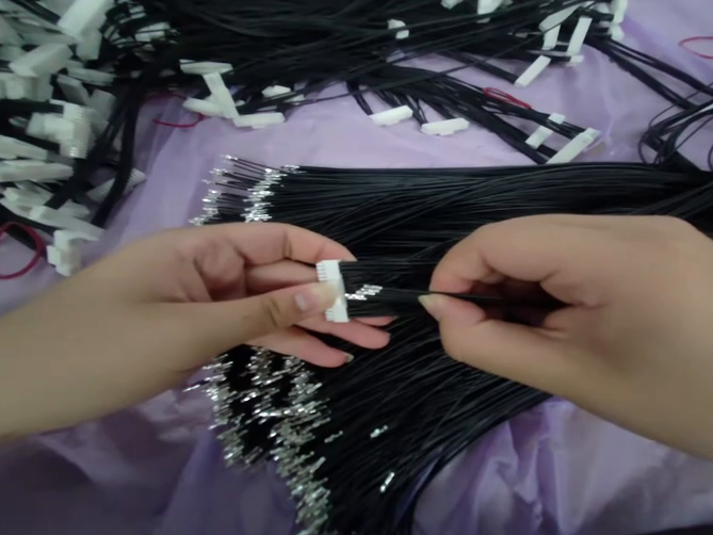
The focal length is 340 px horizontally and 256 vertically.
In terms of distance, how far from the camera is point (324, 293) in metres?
0.125

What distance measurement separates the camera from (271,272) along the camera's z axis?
0.132 m

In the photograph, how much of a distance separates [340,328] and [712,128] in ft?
0.832

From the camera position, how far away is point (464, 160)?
0.201 metres

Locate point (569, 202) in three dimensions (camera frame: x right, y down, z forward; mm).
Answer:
(116, -47, 171)

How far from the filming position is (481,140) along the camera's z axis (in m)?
0.211

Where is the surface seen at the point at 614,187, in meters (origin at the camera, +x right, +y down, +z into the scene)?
(0.136, -0.056, 0.163)

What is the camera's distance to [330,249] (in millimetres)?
134

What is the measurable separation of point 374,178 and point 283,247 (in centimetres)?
9.2

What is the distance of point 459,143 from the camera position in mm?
211

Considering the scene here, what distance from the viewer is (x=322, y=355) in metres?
0.133

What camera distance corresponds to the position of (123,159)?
20.0 centimetres

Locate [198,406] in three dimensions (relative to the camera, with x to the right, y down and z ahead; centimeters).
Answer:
(-6.7, 7.9, 15.5)

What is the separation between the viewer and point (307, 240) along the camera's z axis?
0.436ft
